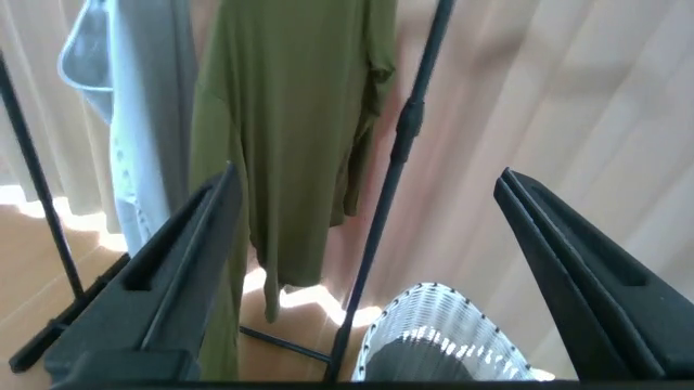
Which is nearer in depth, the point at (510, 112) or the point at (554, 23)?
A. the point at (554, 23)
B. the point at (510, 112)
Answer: A.
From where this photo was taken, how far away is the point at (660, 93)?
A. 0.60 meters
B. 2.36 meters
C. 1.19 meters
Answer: A.
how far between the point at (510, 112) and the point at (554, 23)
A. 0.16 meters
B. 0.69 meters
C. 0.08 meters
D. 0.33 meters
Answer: A.
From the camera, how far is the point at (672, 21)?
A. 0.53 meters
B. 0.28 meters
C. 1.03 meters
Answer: A.
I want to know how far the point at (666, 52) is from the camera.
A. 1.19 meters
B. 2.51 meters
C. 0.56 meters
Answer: C.
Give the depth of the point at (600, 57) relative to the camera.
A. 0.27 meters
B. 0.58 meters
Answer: B.
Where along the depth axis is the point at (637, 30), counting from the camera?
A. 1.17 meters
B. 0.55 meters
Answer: B.
